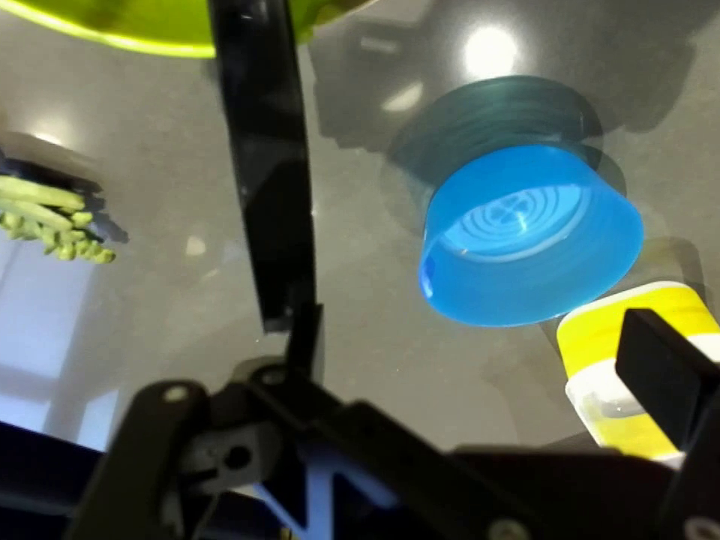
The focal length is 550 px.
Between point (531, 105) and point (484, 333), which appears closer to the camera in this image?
point (531, 105)

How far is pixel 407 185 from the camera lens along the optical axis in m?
0.312

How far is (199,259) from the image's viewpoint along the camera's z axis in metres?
0.352

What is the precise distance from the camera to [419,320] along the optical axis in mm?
422

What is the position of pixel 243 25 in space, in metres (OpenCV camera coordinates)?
(-0.025, -0.053, 0.121)

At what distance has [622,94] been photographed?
0.273 m

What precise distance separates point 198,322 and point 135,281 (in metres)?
0.059

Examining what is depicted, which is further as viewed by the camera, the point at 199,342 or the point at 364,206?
the point at 199,342

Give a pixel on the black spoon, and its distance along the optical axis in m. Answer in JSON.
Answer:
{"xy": [270, 151], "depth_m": 0.133}

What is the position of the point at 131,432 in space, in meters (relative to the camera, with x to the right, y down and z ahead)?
(-0.040, 0.028, 0.097)

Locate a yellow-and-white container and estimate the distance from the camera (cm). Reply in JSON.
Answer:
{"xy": [598, 348], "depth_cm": 38.0}

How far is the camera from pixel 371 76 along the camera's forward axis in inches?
10.16

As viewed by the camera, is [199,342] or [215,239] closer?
[215,239]

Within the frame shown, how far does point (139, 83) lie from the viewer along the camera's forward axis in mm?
254

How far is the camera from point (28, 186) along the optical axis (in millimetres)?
275

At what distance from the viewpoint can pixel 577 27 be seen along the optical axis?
0.244 metres

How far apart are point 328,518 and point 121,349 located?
0.378 metres

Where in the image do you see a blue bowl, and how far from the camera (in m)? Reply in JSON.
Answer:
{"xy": [531, 292], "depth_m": 0.350}

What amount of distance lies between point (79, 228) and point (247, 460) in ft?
0.759

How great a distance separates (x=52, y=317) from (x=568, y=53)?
0.369 metres
